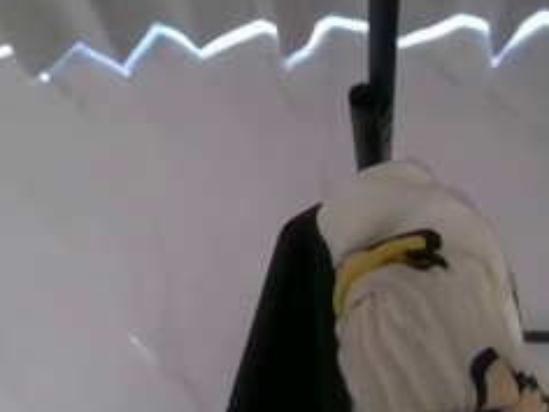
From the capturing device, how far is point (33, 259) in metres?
1.368

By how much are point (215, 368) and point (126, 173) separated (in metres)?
0.423

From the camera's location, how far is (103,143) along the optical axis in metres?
1.466

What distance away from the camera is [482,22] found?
4.806 ft

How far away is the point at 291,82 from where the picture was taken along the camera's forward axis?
58.38 inches

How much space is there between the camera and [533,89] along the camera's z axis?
1.424 m

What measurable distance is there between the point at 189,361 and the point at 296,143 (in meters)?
0.452

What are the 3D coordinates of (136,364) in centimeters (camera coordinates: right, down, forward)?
(-23.4, 26.7, 125.4)

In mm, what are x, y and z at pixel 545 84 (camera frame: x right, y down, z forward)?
(501, -223, 1424)

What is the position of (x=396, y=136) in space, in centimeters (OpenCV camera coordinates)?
(22.2, -12.6, 141.0)

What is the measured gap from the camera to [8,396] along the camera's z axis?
1248mm

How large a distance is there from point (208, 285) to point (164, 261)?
0.307ft

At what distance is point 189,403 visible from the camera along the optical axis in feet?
3.988

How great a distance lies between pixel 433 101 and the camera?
4.713 ft

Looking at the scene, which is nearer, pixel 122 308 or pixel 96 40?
pixel 122 308

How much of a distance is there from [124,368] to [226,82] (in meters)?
0.590

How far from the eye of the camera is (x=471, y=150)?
1.381 meters

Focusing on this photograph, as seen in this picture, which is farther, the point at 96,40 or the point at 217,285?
the point at 96,40

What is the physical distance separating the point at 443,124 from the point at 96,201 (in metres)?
0.658

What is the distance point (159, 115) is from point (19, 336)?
1.615 ft
